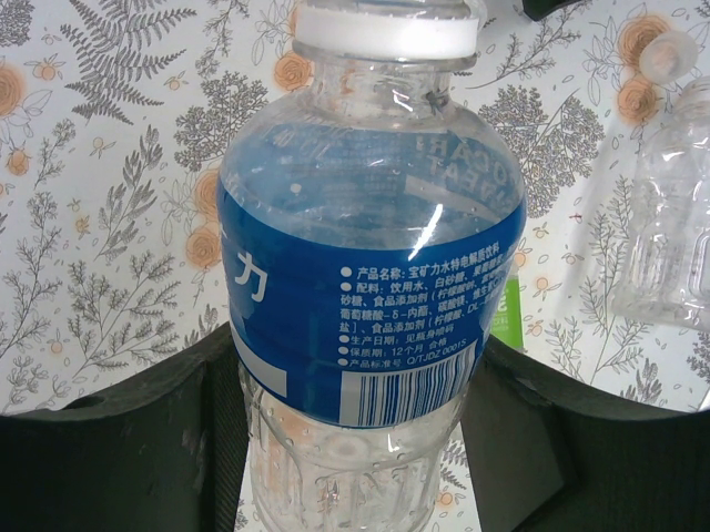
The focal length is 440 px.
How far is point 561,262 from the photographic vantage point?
31.2cm

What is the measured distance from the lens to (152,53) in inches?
12.86

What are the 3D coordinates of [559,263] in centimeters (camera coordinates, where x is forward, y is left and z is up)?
(31.2, -15.1, 0.3)

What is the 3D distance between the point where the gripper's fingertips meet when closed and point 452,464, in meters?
0.22

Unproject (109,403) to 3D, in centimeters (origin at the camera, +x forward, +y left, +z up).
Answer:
(7.3, 4.1, -2.3)

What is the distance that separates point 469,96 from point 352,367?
291 mm

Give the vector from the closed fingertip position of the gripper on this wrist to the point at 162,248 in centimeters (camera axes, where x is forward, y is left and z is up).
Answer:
(17.8, 14.4, 3.2)

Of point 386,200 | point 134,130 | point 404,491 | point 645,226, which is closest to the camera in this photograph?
point 386,200

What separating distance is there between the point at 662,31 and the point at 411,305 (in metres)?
0.36

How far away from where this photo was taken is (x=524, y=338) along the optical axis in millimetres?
314

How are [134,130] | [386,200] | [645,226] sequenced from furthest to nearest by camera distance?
[134,130] > [645,226] > [386,200]

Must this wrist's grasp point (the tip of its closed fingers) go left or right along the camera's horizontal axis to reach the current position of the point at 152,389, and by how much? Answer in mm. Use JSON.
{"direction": "left", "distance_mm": 39}

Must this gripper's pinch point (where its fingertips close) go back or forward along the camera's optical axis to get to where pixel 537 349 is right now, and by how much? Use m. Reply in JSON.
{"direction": "forward", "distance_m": 0.164}

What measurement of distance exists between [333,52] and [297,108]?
0.02 m

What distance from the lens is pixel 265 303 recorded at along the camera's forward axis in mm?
75

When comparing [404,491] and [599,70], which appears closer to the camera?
[404,491]

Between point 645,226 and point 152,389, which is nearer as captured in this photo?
point 152,389

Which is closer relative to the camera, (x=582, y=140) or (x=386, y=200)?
(x=386, y=200)

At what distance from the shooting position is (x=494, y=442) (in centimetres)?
9.4

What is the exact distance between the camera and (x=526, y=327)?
313mm

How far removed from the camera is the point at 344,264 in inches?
2.58

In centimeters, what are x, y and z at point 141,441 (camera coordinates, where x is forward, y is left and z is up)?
(7.0, 3.4, -2.8)

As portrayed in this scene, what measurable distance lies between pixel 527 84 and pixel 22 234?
397 millimetres

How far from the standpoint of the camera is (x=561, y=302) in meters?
0.31

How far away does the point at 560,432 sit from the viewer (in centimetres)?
6.2

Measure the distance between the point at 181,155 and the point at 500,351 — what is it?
0.30m
